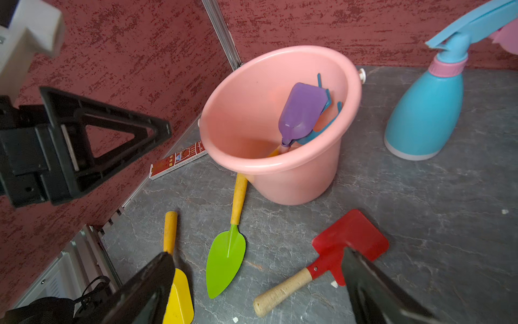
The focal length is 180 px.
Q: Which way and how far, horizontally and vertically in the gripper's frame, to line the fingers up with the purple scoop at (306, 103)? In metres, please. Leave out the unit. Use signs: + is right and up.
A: 0.080, 0.032
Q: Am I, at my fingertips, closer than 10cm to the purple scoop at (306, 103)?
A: no
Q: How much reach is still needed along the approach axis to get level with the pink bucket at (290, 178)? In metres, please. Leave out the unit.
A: 0.138
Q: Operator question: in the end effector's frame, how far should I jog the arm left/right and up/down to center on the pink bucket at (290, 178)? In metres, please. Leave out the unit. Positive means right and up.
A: 0.043, -0.038
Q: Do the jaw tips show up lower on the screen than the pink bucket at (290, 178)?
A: yes
